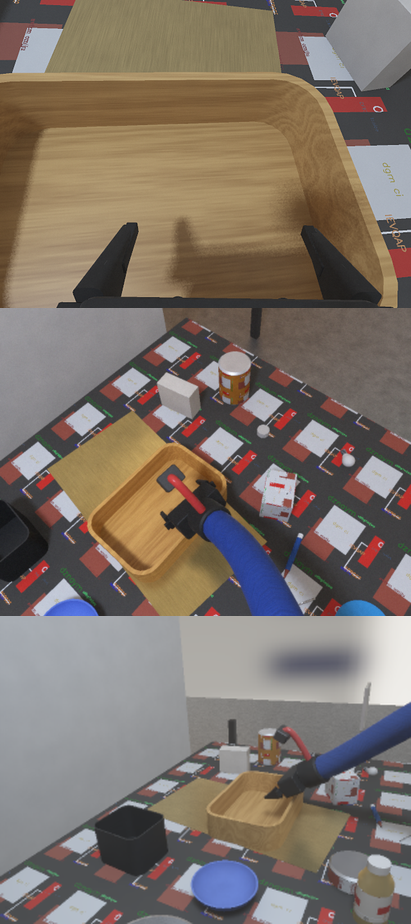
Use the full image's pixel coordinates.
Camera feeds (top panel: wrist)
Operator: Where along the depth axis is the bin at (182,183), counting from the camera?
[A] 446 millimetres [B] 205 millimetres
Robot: B
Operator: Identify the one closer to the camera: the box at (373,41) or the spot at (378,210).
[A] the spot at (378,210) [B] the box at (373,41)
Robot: A
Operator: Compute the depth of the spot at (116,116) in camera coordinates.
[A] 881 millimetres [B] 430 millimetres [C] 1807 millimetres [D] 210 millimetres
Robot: D
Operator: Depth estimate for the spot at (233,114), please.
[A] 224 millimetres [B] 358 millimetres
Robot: A
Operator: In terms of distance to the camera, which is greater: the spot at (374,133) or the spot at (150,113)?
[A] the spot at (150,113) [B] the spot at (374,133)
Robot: B
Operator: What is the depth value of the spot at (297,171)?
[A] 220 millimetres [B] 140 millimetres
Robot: A
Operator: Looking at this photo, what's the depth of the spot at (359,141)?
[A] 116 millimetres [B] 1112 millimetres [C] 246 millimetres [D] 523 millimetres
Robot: C
